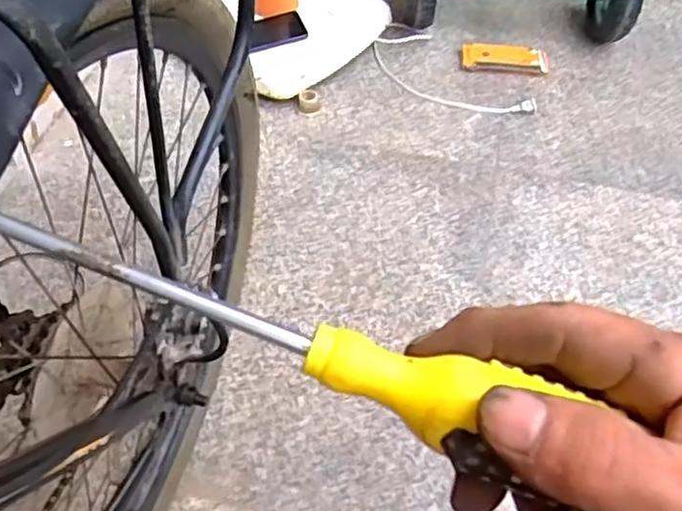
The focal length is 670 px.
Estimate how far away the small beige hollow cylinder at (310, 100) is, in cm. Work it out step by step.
Endpoints: (309, 89), (309, 114)
True size ≈ 4.6 cm
Size in pixels = 114 − 89 = 25 px
Distance from the camera = focal length × true size / size in pixels = 670 × 4.6 / 25 = 123.3 cm
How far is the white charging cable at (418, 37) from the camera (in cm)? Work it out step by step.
Endpoints: (373, 44), (536, 108)
True size ≈ 33.3 cm
Size in pixels = √((536 − 373)² + (108 − 44)²) = 175 px
Distance from the camera = focal length × true size / size in pixels = 670 × 33.3 / 175 = 127.5 cm
